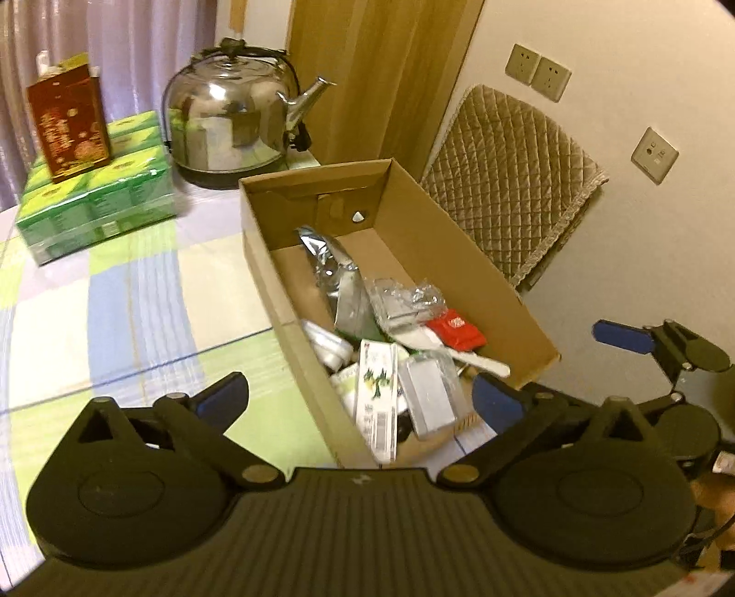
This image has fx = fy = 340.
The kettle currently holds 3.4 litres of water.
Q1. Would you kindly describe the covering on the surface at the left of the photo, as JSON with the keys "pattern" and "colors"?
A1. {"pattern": "plaid", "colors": ["green", "blue", "white"]}

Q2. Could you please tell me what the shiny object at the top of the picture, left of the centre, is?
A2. It is a shiny metal kettle with a spout and a dark handle.

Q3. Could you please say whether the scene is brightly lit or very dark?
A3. Brightly lit

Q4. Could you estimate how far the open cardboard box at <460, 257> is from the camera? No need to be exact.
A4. In this image, the depth of the open cardboard box at <460, 257> is roughly 39 centimetres.

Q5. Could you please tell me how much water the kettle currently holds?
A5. 3.4 litres

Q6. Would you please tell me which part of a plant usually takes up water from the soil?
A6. The roots

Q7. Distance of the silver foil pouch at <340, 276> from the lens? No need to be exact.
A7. The camera is separated from the silver foil pouch at <340, 276> by 37 centimetres.

